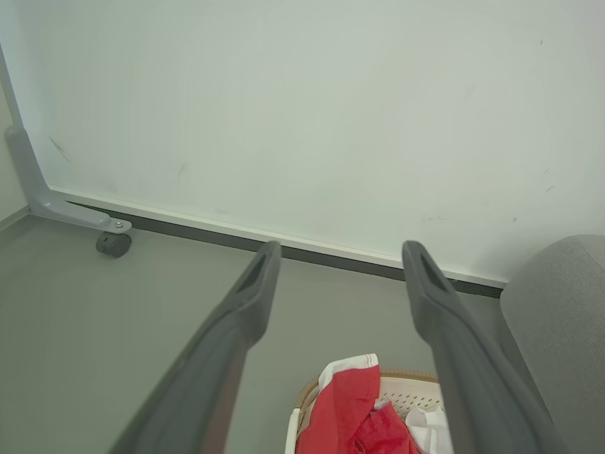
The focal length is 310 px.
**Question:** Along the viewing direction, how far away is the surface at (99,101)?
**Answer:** It's 63.4 cm away.

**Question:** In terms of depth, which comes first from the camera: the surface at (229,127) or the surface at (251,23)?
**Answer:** The surface at (251,23) is closer.

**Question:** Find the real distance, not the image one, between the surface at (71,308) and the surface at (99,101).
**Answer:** About 40.0 cm.

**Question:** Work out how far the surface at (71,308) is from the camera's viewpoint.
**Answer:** It's roughly 60.2 cm from the lens.

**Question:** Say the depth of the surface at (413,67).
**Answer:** Depth: 52.7 cm.

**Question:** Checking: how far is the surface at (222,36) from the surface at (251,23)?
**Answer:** About 5.6 cm apart.

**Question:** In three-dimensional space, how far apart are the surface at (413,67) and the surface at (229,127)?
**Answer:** Approximately 36.5 cm.

